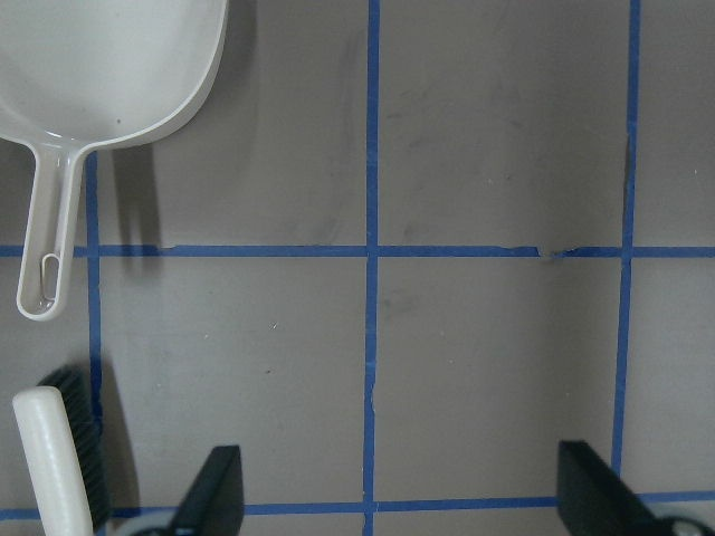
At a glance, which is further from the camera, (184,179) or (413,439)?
(413,439)

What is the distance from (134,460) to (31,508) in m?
0.104

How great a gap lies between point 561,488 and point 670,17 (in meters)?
0.480

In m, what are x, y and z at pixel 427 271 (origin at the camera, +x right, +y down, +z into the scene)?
(0.057, 0.007, 0.467)

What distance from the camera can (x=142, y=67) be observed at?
440 mm

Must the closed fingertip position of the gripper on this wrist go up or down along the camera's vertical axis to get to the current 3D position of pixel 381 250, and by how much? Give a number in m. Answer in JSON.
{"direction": "up", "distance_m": 0.072}

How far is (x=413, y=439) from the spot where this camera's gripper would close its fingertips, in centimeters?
33.7

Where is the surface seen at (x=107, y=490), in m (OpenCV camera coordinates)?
(-0.229, 0.202, 0.458)

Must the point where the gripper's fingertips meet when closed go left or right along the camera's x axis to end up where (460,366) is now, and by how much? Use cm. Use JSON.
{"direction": "right", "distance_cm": 7.8}

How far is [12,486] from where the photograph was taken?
46.2 cm

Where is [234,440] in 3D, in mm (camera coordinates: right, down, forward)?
(-119, 160, 470)

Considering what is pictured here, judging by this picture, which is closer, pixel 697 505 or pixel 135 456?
pixel 135 456

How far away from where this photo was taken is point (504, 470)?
0.486 m

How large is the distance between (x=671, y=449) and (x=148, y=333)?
19.79 inches

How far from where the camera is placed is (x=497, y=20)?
45.3 centimetres

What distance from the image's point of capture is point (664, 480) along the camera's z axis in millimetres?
496

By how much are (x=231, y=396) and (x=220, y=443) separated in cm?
4.5

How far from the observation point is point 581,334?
479 millimetres

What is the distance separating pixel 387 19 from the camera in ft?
1.468

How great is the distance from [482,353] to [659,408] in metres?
0.182

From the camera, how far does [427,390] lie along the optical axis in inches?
18.72

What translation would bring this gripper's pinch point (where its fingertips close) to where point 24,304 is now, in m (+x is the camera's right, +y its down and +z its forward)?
(-0.250, -0.032, 0.201)

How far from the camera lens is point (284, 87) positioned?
0.447 m

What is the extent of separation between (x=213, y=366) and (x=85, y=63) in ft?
0.930

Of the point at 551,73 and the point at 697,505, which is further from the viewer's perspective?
the point at 697,505
